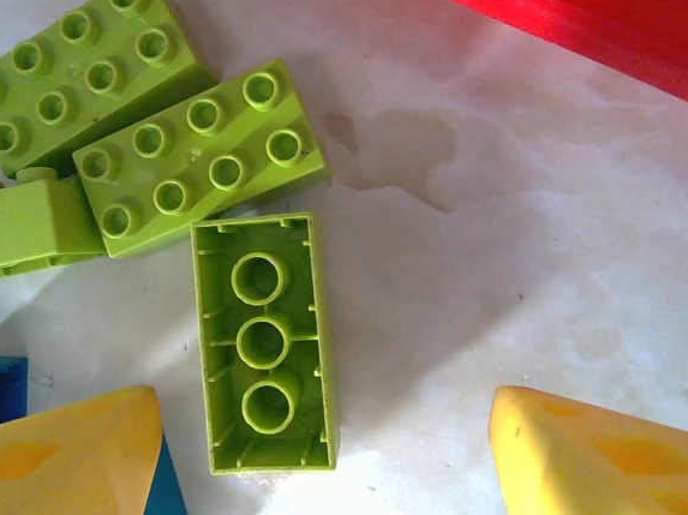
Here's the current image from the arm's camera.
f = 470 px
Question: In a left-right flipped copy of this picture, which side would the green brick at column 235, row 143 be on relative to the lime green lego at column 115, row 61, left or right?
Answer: left

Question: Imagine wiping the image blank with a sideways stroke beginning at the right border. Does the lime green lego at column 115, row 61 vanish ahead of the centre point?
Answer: no

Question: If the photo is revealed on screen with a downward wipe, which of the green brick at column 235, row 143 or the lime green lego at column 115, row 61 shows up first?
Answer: the lime green lego

